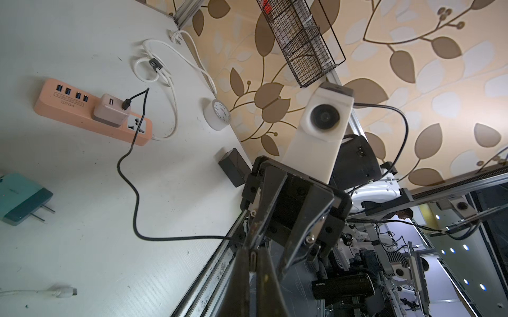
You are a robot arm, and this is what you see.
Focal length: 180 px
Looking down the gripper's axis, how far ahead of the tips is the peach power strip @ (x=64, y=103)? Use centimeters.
Approx. 21 cm.
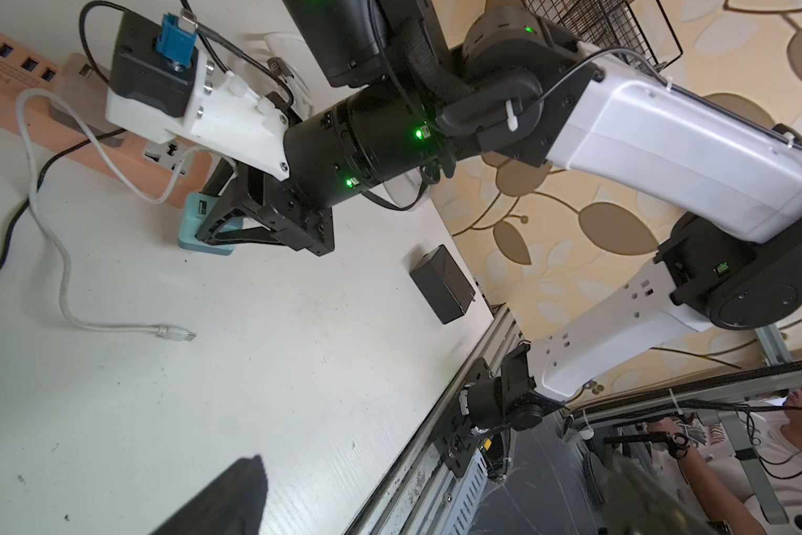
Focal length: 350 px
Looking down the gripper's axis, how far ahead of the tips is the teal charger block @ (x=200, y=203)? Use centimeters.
Approx. 22 cm.
